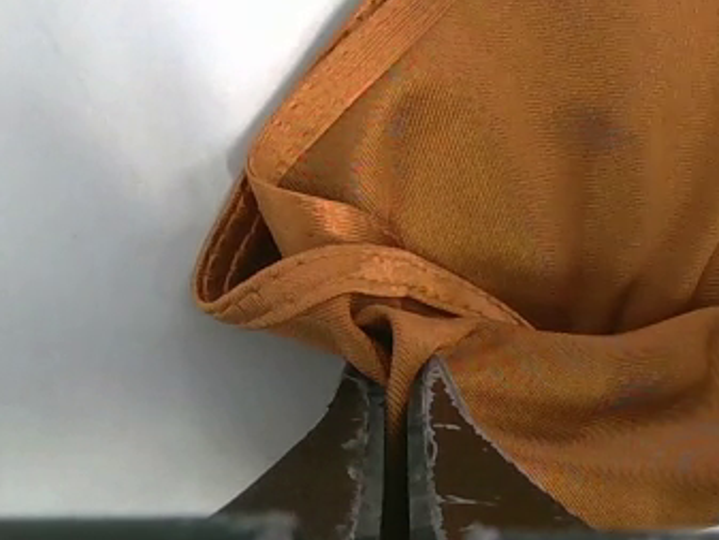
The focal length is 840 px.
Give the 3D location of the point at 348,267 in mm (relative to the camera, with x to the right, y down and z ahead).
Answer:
(-2, 0, 136)

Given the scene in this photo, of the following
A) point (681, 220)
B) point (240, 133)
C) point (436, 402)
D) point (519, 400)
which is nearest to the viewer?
point (436, 402)

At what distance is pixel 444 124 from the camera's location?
0.503 feet

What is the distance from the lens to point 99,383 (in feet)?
0.443

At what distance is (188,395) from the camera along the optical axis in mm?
144

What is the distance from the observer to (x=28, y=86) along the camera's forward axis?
11.9 centimetres

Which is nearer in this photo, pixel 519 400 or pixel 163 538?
pixel 163 538

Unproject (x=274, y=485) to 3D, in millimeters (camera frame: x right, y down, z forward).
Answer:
(-9, 23, 89)

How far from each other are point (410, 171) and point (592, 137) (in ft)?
0.146

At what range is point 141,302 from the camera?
0.447ft

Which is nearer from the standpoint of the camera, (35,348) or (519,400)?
(35,348)

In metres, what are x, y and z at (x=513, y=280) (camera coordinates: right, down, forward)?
(0.030, 0.002, 0.168)

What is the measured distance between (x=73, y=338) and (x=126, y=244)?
1.7 cm

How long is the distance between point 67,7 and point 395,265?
0.064 meters

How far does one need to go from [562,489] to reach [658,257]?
0.058 metres

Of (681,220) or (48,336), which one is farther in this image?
(681,220)

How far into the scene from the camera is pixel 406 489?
0.297 ft

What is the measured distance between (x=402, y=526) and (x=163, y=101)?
7.7cm

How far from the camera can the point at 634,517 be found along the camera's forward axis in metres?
0.179

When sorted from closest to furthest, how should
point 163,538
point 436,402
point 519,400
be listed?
point 163,538
point 436,402
point 519,400

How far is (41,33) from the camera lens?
11.9 cm

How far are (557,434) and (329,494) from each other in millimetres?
99

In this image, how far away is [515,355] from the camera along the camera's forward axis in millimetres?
163
